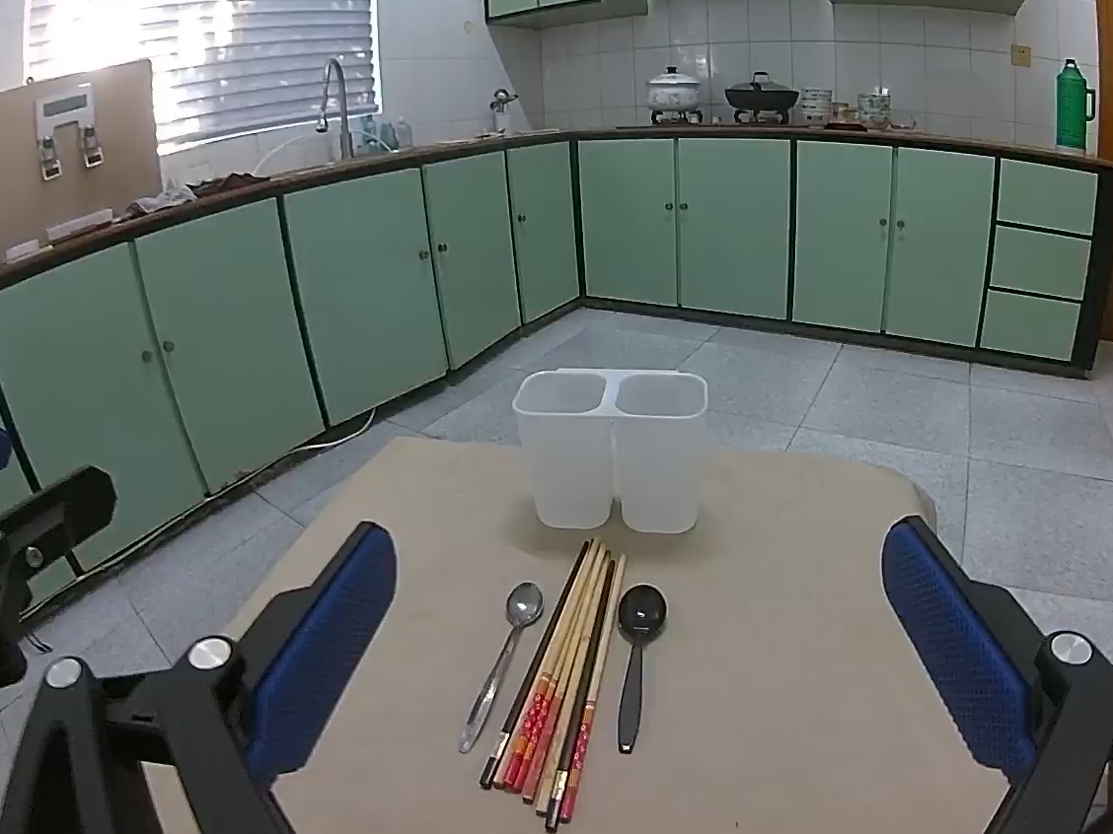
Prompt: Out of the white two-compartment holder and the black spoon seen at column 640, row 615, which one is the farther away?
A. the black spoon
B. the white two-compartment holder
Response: B.

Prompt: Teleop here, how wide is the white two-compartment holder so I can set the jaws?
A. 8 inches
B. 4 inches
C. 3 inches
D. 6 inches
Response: D.

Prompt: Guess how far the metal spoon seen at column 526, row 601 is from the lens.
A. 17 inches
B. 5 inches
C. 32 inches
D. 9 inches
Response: A.

